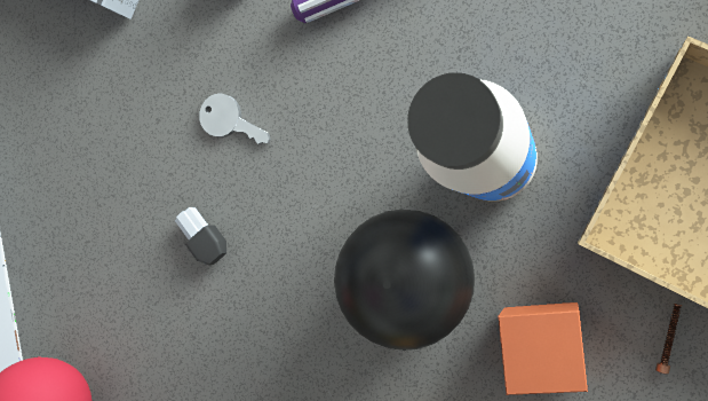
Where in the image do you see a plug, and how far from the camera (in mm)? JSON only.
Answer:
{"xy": [201, 237], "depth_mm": 383}

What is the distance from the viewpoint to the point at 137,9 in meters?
0.41

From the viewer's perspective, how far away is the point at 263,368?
0.38 metres

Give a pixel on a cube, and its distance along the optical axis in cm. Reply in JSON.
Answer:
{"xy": [542, 350], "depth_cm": 30.4}

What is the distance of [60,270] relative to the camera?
0.42 metres

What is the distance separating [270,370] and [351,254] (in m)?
0.11

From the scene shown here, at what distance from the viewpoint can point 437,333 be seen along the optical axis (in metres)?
0.31

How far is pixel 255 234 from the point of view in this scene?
15.21 inches

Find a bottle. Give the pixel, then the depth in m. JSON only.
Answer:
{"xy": [469, 134], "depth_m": 0.218}

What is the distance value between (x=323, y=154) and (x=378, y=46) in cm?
6.4

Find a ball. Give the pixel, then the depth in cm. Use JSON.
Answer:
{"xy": [404, 280], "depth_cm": 29.3}

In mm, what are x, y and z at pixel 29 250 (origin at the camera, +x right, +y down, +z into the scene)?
(-198, 31, 430)

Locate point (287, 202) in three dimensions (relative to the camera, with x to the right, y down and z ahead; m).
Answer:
(-0.036, 0.001, 0.381)

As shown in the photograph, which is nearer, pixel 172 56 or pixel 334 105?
pixel 334 105

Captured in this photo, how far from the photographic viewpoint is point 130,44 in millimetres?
414

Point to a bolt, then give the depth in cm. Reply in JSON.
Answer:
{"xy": [669, 341], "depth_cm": 31.7}

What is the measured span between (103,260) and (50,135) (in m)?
0.08

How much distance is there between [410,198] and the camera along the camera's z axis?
14.22 inches

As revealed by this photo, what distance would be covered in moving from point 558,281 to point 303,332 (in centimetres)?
13.9

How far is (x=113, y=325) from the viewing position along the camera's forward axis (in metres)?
0.41
